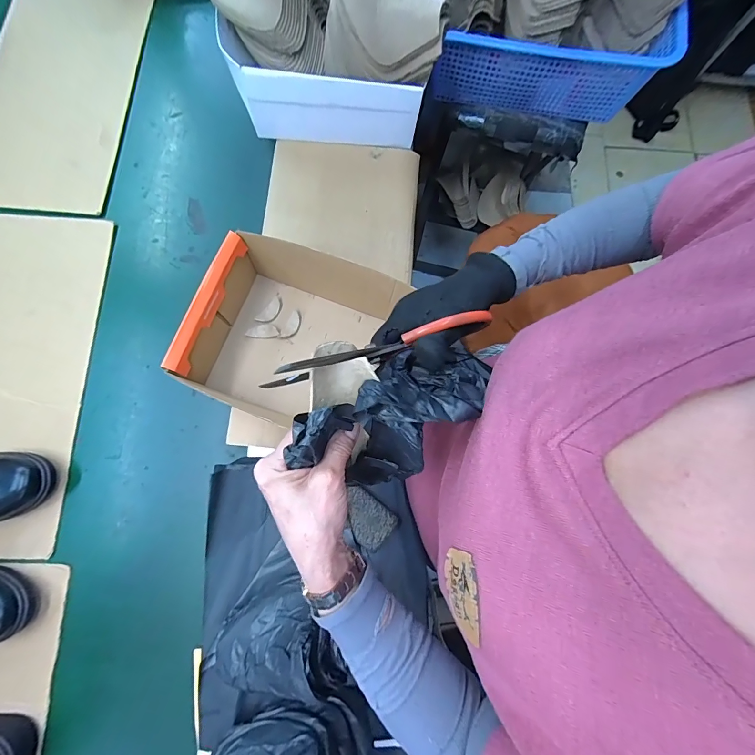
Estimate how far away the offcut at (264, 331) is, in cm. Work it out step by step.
Edges: (245, 332), (279, 331)
Physical size: about 5.1 cm
Size in pixels = sqrt((279 - 245)^2 + (332 - 331)^2) = 34 px
Focal length: about 360 px
Distance from the camera = focal length * physical size / size in pixels = 360 * 5.1 / 34 = 54.0 cm
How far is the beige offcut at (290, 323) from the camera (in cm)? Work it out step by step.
Edges: (299, 310), (282, 338)
Physical size: about 4.9 cm
Size in pixels = sqrt((299 - 282)^2 + (338 - 310)^2) = 33 px
Distance from the camera = focal length * physical size / size in pixels = 360 * 4.9 / 33 = 53.5 cm
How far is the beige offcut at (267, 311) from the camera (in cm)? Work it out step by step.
Edges: (279, 296), (255, 321)
Physical size: about 5.3 cm
Size in pixels = sqrt((279 - 255)^2 + (321 - 296)^2) = 35 px
Distance from the camera = focal length * physical size / size in pixels = 360 * 5.3 / 35 = 54.5 cm
